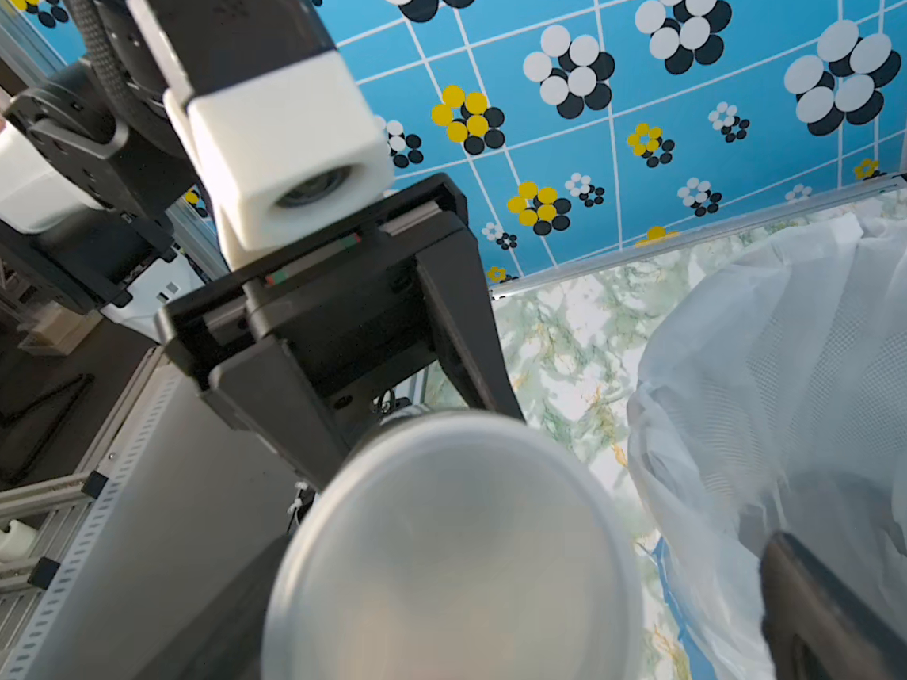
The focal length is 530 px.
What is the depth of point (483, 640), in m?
0.07
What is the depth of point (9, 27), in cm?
57.1
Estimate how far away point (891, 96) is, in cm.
66.2
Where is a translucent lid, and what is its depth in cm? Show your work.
Location: (454, 613)
Opposite edges: (277, 579), (637, 579)
Span in pixels = 637 - 277 = 360 px
True span ~ 5.1 cm
Distance = focal length * true span / span in pixels = 530 * 5.1 / 360 = 7.5 cm
